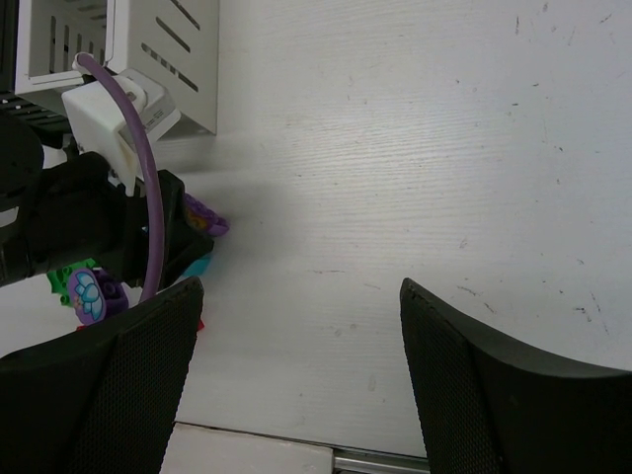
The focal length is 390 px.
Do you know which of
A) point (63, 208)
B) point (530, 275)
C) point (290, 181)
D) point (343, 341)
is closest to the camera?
point (63, 208)

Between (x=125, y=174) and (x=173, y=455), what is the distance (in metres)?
0.295

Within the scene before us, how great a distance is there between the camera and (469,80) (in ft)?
1.097

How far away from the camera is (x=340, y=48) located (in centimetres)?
36.9

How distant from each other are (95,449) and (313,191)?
307 mm

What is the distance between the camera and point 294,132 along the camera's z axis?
376mm

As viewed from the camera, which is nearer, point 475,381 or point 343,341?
point 475,381

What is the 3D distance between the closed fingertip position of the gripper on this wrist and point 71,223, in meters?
0.184

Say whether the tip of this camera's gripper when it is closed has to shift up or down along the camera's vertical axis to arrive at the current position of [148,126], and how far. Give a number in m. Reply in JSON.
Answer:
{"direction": "up", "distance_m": 0.090}

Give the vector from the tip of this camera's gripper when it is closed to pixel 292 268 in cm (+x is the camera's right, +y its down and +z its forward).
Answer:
(-1.6, 0.7, 21.9)

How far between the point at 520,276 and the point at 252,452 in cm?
28.9

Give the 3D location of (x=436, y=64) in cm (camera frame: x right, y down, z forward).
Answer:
(10.8, -15.9, 34.3)

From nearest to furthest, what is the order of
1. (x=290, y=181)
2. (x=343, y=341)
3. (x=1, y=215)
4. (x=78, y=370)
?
1. (x=78, y=370)
2. (x=1, y=215)
3. (x=343, y=341)
4. (x=290, y=181)

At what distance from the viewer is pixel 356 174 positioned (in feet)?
1.171

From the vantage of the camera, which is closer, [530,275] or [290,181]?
[530,275]

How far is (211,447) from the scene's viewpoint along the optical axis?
375 millimetres

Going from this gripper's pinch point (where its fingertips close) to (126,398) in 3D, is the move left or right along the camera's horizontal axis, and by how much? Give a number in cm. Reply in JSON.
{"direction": "left", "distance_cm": 3.8}

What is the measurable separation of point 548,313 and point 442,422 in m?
0.261

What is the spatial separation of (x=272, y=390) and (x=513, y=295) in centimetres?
23.2

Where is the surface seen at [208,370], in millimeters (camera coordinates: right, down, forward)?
(-108, 128, 387)

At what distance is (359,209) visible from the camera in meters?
0.354

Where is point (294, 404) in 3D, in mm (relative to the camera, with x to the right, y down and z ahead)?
(-20, 151, 360)

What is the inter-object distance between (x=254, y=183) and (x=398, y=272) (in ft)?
0.540

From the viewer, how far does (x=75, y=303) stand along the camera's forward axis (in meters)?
0.399

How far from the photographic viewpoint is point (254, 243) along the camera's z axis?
38.1 centimetres

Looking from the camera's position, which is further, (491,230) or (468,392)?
(491,230)

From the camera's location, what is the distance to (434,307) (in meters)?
0.111
